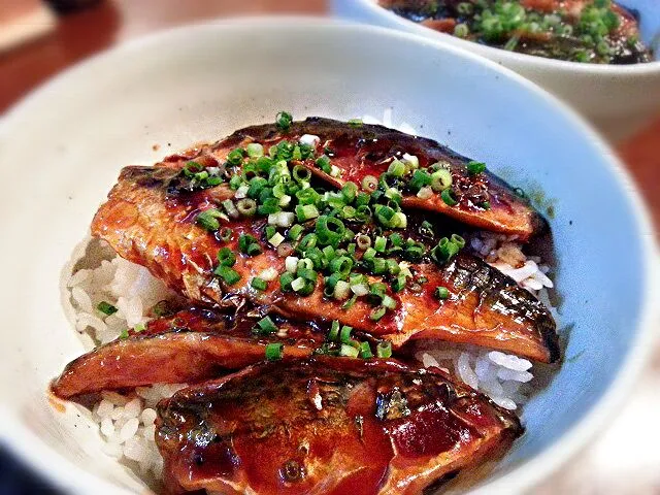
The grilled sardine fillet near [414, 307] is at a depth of 19.5 centimeters.
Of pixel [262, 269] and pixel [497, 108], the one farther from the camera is pixel [497, 108].
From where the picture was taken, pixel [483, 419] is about 18.2 centimeters away.
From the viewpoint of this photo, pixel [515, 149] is 23.1 centimeters away.
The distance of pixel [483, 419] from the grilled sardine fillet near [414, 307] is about 2.8 centimeters.
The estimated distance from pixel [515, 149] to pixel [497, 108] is 1.2 centimeters.
